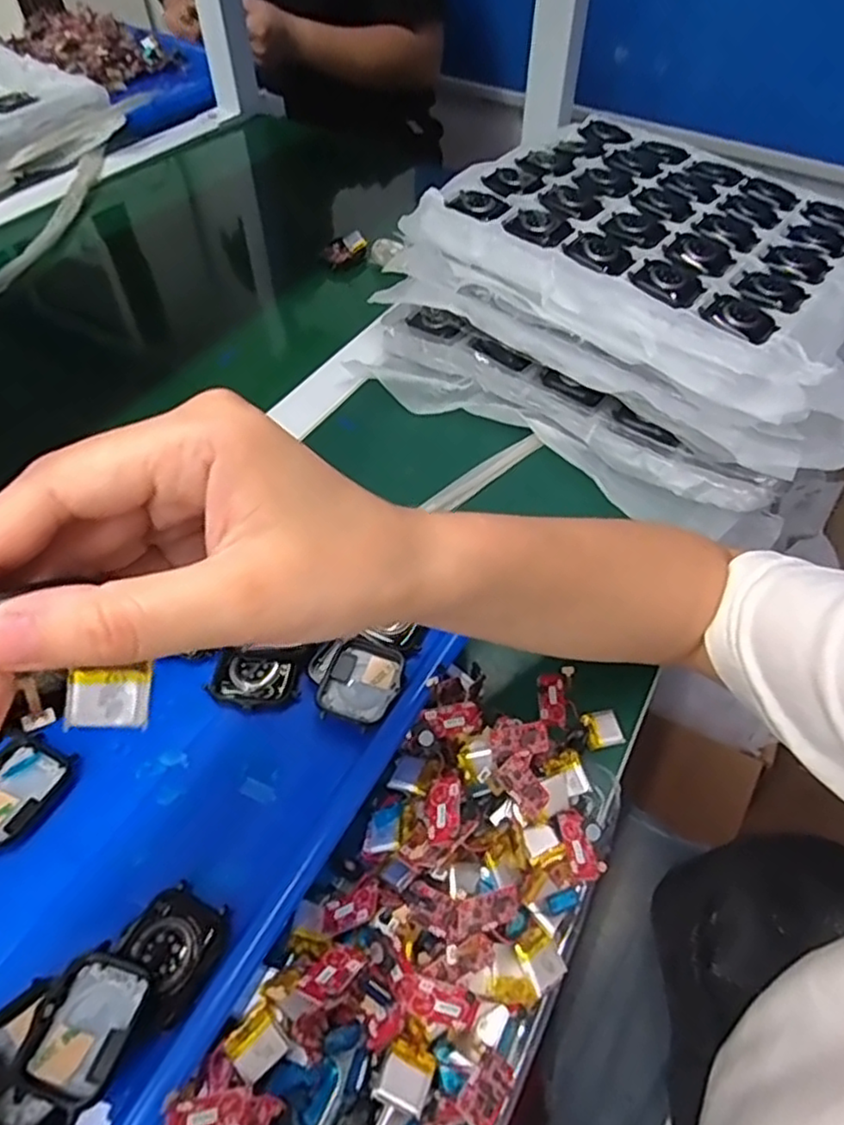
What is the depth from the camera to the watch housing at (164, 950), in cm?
26.7
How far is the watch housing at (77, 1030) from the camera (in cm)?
24.8
